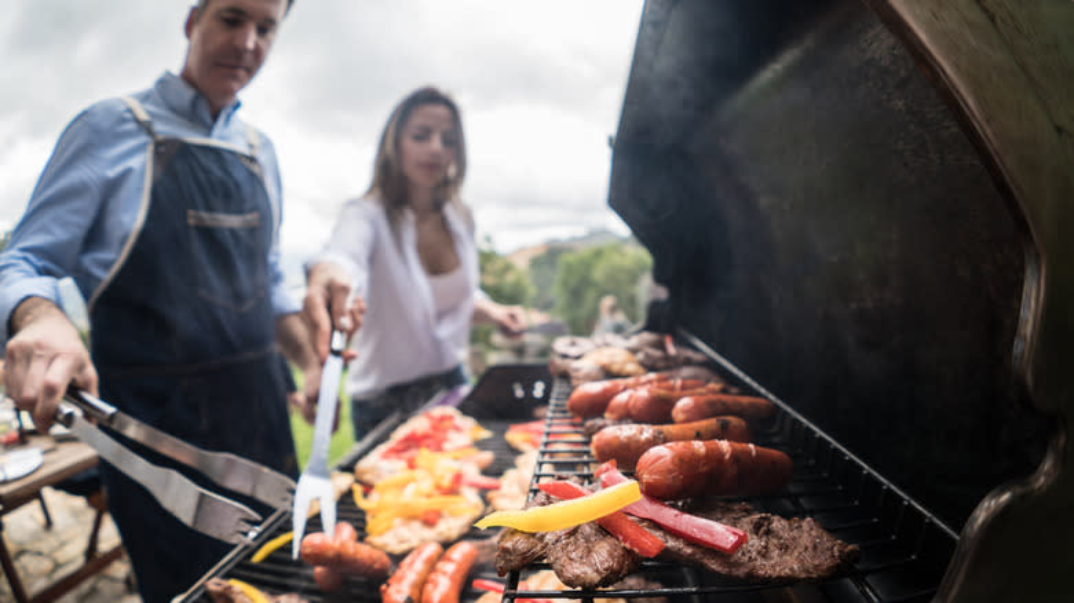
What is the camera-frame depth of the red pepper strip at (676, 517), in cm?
53.1
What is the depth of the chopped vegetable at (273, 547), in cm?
69.3
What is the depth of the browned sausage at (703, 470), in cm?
56.9
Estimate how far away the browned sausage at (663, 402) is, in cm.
70.4
